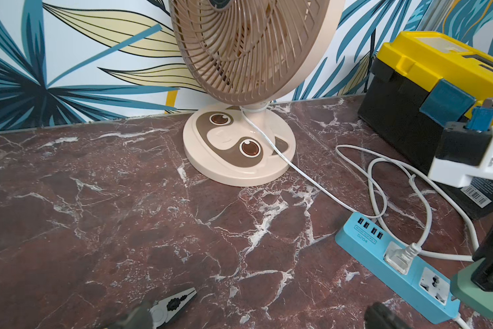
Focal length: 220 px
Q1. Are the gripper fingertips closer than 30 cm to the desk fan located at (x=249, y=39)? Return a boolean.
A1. True

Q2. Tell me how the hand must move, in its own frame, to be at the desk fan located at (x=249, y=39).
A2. Left by 0.9 cm, up by 11.2 cm and forward by 22.9 cm

